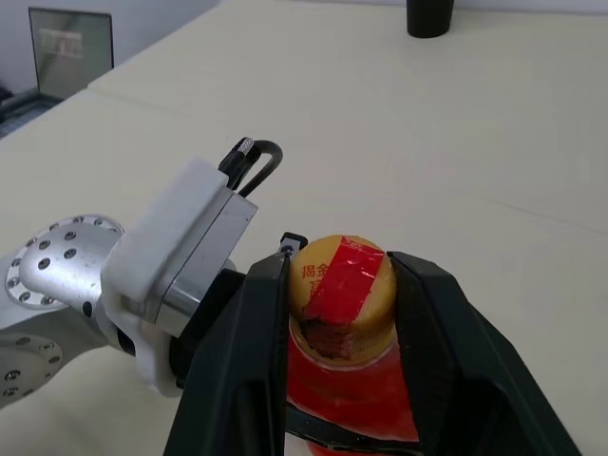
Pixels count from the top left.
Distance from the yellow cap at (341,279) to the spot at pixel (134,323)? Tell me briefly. About 0.086 m.
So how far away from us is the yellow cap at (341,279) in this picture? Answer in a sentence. The camera is 0.086 m from the yellow cap at (341,279).
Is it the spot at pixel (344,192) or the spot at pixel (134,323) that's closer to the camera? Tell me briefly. the spot at pixel (134,323)
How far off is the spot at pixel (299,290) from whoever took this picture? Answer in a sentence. That's 0.087 m.
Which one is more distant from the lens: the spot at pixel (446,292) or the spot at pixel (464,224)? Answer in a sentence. The spot at pixel (464,224) lies farther out.
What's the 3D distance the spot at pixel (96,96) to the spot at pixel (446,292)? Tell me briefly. About 0.678 m apart.
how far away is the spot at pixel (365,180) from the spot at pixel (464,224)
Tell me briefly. Best guess: 0.102 m.
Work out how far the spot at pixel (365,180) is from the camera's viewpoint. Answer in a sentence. The depth is 0.368 m.
